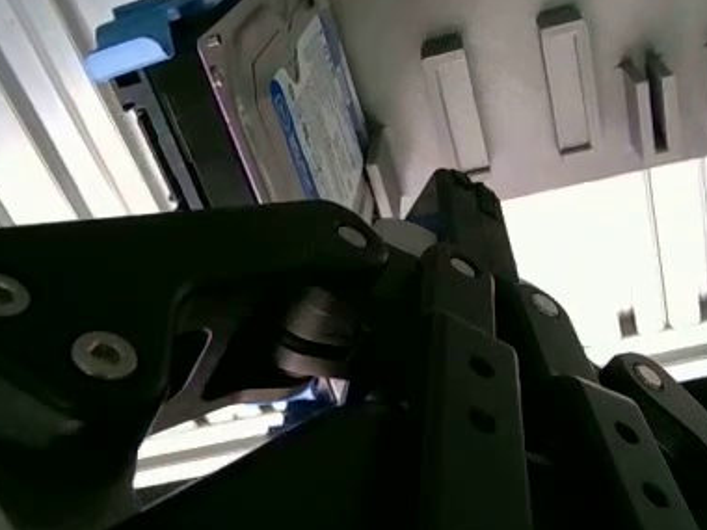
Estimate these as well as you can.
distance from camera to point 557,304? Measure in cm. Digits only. 12.3
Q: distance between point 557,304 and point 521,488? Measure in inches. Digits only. 2.1
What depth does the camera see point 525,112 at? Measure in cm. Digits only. 30.3
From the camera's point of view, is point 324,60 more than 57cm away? no
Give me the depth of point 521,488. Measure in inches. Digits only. 3.0
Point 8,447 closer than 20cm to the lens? yes
